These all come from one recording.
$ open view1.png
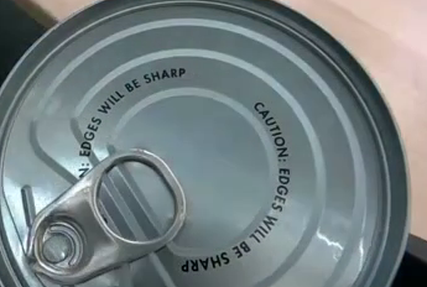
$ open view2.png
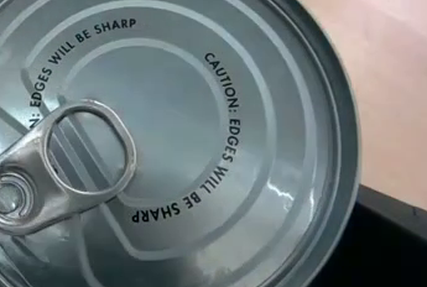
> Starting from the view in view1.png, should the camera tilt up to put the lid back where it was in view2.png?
No.
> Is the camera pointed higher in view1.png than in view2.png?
Yes.
